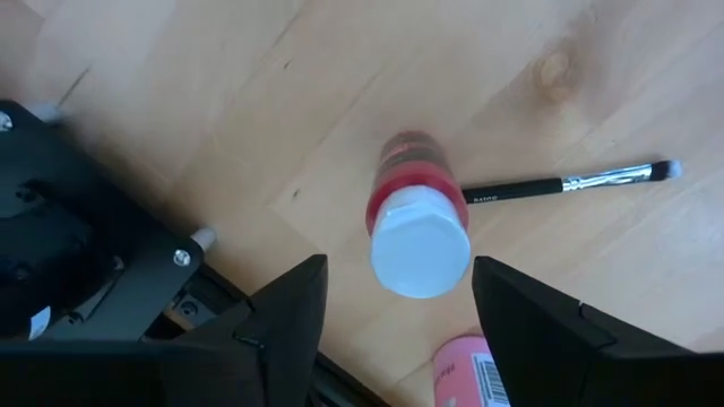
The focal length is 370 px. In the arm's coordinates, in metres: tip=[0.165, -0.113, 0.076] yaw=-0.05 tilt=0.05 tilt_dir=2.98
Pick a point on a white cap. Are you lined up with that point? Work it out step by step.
White cap: at (421, 242)
Going straight down, the gripper lands at: (399, 270)
Gap right in the picture ≈ 0.005 m
Gap up in the picture ≈ 0.013 m
Picture right, in the arm's axes = (cos(yaw), sin(yaw)) = (cos(-0.05), sin(-0.05)) = (0.999, -0.050)
Picture up, in the arm's axes = (-sin(yaw), cos(yaw)) = (0.050, 0.999)
Move = gap right × picture right + gap up × picture up = 0.005 × (0.999, -0.050) + 0.013 × (0.050, 0.999) = (0.006, 0.013) m
Target = tip + move = (0.165, -0.113) + (0.006, 0.013) = (0.171, -0.100) m
Distance to move = √(0.006² + 0.013²) = 0.014 m
Lined up (within 0.02 m)? 0.014 < 0.02, so yes
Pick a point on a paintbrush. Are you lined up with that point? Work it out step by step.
Paintbrush: at (664, 170)
Going straight down, the gripper lands at: (399, 270)
Gap right in the picture ≈ 0.128 m
Gap up in the picture ≈ 0.013 m
Picture right, in the arm's axes = (cos(yaw), sin(yaw)) = (cos(-0.05), sin(-0.05)) = (0.999, -0.050)
Picture up, in the arm's axes = (-sin(yaw), cos(yaw)) = (0.050, 0.999)
Move = gap right × picture right + gap up × picture up = 0.128 × (0.999, -0.050) + 0.013 × (0.050, 0.999) = (0.129, 0.007) m
Target = tip + move = (0.165, -0.113) + (0.129, 0.007) = (0.294, -0.106) m
Distance to move = √(0.129² + 0.007²) = 0.129 m
Lined up (within 0.02 m)? 0.129 ≥ 0.02, so no
